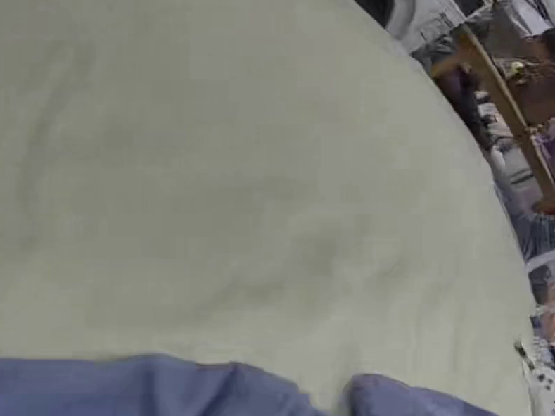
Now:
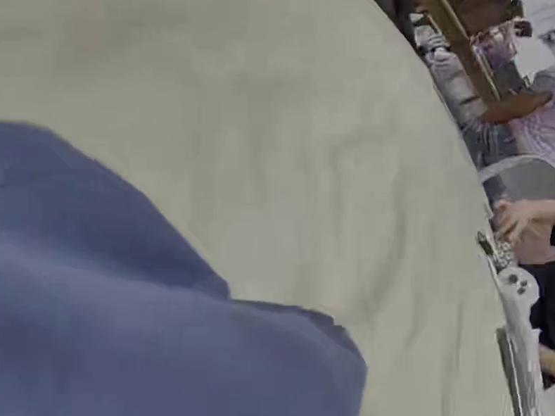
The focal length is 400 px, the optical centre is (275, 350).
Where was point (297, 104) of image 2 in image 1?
[403, 284]
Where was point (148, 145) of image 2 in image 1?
[345, 351]
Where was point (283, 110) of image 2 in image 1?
[397, 293]
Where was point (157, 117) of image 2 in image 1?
[347, 331]
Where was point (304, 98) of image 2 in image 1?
[407, 276]
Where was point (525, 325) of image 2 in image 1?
out of view
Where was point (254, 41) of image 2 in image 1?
[381, 235]
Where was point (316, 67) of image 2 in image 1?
[413, 238]
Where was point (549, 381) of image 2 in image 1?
out of view
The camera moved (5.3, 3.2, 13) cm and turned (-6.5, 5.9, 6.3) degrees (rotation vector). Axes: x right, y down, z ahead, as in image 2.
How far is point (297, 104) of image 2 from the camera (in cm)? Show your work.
Match in image 1: (403, 284)
Lens distortion: too large to triangulate
Estimated depth ≈ 19.1 cm
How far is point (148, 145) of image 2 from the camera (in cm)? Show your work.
Match in image 1: (345, 351)
Lens distortion: too large to triangulate
Estimated depth ≈ 10.7 cm
